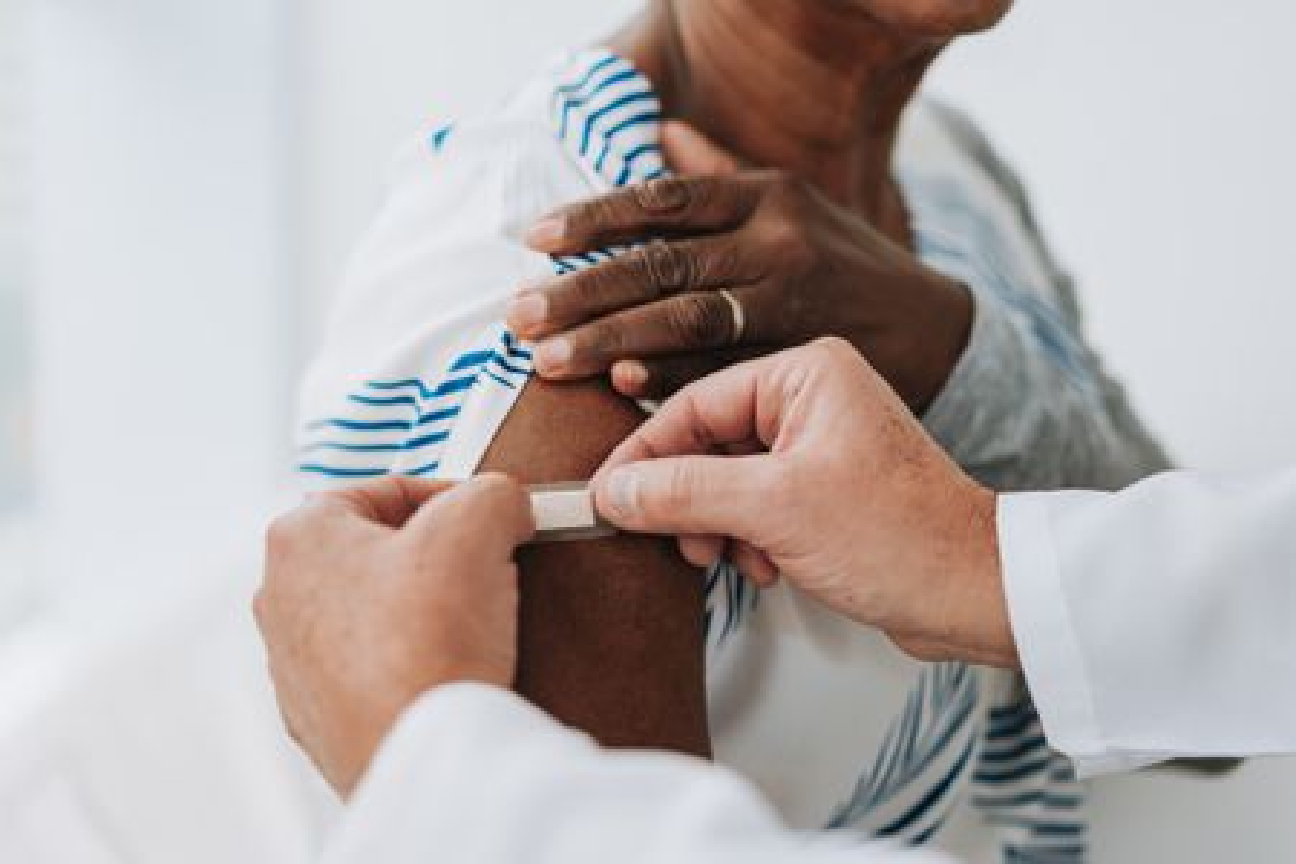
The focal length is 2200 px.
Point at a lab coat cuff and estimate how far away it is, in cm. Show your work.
Location: (1046, 632)
Endpoints: (1015, 496), (1084, 776)
Size in the image = √((1084 - 1015)² + (776 - 496)²) = 288 px
Physical size ≈ 10.5 cm
Distance = focal length · physical size / size in the image = 2200 · 10.5 / 288 = 80.2 cm
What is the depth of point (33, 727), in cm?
92.8
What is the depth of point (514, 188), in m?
0.87
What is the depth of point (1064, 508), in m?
0.81
